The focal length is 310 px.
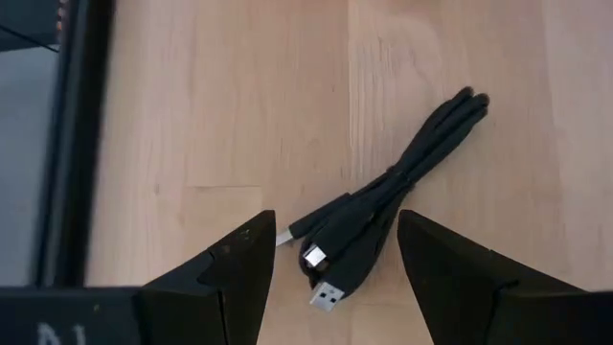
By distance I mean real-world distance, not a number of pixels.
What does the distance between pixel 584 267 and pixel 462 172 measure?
0.201 feet

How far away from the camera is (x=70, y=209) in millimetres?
183

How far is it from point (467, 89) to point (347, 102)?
5.7cm

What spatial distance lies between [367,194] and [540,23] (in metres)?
0.115

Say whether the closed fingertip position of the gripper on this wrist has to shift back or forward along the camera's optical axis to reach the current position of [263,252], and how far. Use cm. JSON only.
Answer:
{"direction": "back", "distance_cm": 2.3}

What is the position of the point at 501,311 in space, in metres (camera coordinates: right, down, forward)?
(0.036, 0.026, 0.058)

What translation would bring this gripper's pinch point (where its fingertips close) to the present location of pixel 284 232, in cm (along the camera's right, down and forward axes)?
(-2.2, 1.0, 4.9)

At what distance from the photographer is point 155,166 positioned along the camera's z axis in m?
0.183

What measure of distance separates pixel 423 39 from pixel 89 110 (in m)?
0.202

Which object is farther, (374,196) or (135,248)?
(135,248)

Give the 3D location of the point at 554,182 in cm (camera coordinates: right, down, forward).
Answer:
(10.7, 0.3, 13.5)

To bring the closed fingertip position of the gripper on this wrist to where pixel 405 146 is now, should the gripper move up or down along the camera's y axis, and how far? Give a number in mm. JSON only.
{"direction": "up", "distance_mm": 33}

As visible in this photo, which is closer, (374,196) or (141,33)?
(374,196)

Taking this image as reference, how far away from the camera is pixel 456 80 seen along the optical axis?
0.150m

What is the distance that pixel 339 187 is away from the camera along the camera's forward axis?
0.156 m

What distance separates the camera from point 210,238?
0.554 feet

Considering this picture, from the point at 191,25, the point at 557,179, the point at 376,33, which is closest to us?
the point at 557,179

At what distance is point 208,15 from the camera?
0.618 feet

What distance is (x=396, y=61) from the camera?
0.518 feet

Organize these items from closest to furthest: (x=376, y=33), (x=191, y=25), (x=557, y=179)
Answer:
(x=557, y=179)
(x=376, y=33)
(x=191, y=25)

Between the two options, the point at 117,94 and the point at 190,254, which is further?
the point at 117,94

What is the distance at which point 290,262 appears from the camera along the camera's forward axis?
157 mm

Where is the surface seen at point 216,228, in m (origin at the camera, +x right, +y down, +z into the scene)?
(-0.050, 0.029, 0.168)

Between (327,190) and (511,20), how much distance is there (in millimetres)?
121

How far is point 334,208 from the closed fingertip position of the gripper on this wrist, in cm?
3.8

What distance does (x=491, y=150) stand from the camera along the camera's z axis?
0.142 metres
